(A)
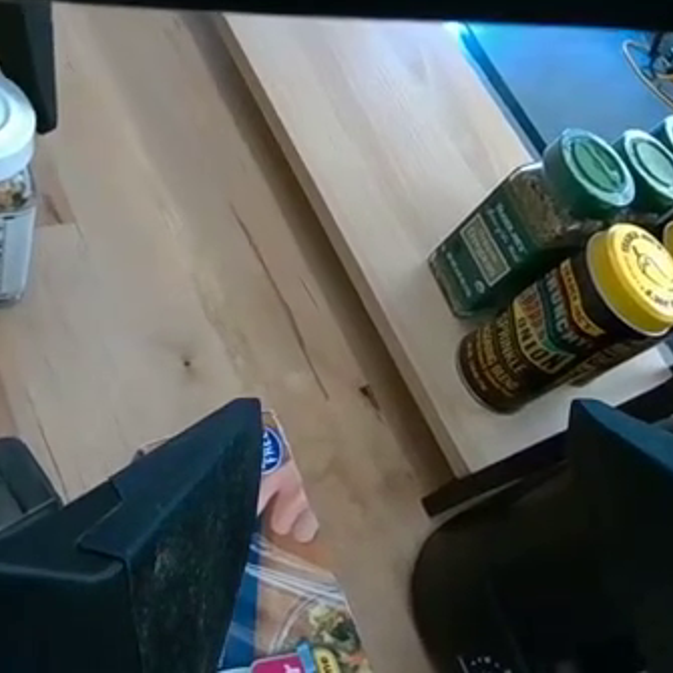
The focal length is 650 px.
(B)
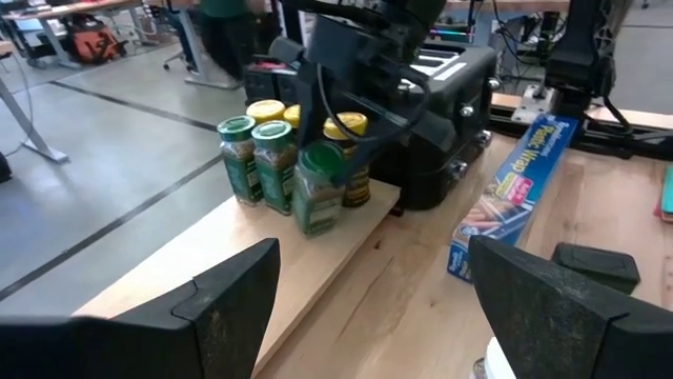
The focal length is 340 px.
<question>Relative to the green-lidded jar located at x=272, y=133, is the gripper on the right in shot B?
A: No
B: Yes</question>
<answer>B: Yes</answer>
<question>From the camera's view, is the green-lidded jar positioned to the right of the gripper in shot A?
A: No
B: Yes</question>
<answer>B: Yes</answer>
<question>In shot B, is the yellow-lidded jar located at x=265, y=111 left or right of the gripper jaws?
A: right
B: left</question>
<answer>B: left</answer>
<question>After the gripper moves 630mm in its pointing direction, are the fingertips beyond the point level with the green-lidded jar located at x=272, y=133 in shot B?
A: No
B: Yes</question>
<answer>B: Yes</answer>
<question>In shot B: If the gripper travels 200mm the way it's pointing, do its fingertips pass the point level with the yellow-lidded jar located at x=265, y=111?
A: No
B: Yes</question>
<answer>A: No</answer>
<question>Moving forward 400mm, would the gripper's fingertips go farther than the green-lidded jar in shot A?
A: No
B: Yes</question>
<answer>B: Yes</answer>
